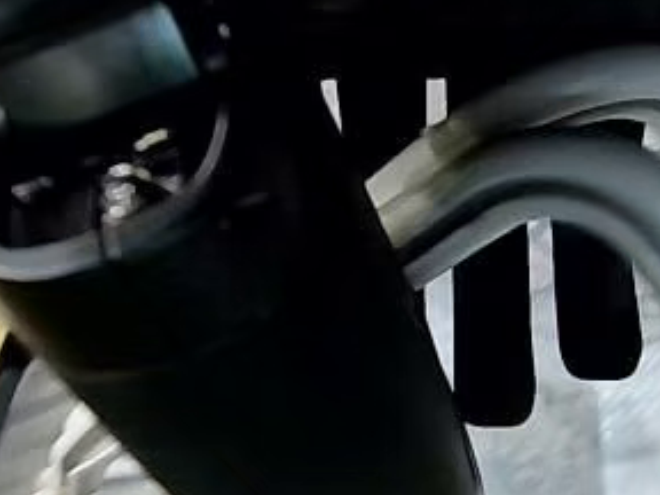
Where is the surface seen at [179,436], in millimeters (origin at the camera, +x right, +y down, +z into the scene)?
(-14, 18, 66)

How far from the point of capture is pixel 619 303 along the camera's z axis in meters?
0.107

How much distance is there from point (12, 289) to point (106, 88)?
0.72 inches

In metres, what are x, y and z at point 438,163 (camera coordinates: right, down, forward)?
(0.013, -0.010, 0.083)

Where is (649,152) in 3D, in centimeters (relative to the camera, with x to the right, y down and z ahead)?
(3.9, -1.2, 8.0)

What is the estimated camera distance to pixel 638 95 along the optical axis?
0.256ft

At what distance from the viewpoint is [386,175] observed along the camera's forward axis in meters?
0.087

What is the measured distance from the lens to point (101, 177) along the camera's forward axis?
6.3cm

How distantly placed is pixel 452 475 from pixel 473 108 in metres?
0.043

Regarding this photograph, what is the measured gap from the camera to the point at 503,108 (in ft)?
0.266

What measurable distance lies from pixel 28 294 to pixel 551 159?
5.6cm

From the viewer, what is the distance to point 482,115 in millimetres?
82

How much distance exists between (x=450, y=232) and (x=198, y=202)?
0.122 feet

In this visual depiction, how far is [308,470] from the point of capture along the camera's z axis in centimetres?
6.8

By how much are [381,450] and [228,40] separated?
1.59 inches

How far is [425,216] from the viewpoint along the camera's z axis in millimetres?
83

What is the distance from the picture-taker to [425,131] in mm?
88
